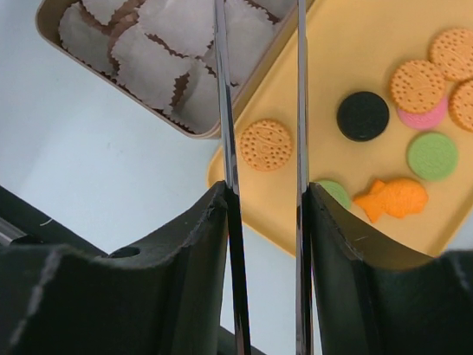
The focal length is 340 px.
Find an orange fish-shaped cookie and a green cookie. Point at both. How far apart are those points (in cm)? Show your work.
Orange fish-shaped cookie: pixel (398, 198), depth ≈ 29.7 cm
Green cookie: pixel (432, 155), depth ≈ 30.3 cm
Gap across the image ≈ 5.1 cm
Depth gap = 30.3 - 29.7 = 0.6 cm
Distance = sqrt(gap across the image^2 + depth gap^2) = sqrt(5.1^2 + 0.6^2) = 5.1 cm
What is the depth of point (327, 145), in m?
0.318
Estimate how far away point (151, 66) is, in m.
0.308
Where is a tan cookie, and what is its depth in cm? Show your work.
Pixel: (417, 82)
Edges: (398, 105), (436, 67)
Span in the image = sqrt((436 - 398)^2 + (105 - 67)^2) = 54 px
Actual span ≈ 4.6 cm
Distance from the camera = focal length * actual span / span in the image = 340 * 4.6 / 54 = 29.0 cm
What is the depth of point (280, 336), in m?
0.329
